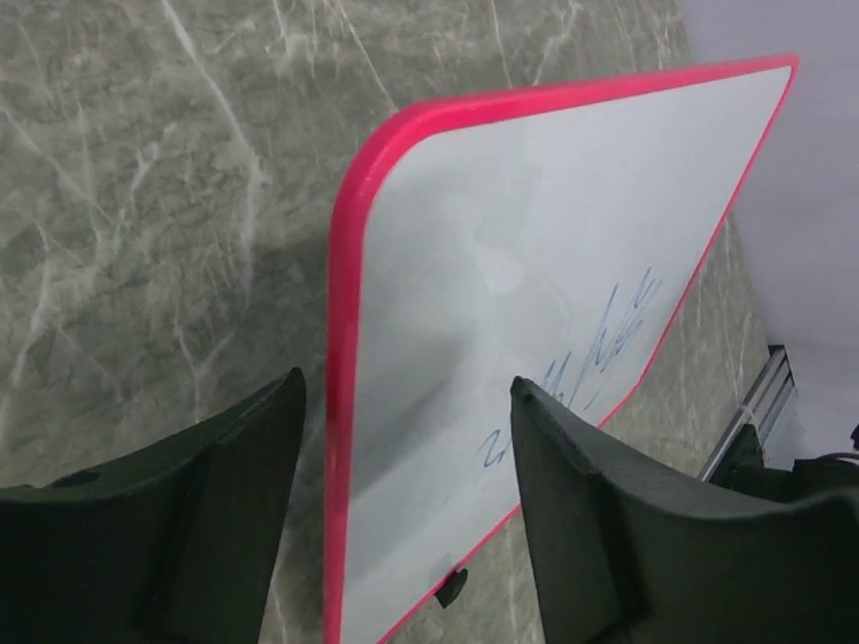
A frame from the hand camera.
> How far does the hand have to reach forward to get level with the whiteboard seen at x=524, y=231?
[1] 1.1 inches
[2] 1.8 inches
2
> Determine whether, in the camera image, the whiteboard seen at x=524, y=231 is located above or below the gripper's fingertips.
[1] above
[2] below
1
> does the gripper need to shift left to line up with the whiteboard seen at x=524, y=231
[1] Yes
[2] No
2
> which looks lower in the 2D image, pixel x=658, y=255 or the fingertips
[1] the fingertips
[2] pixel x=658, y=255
1
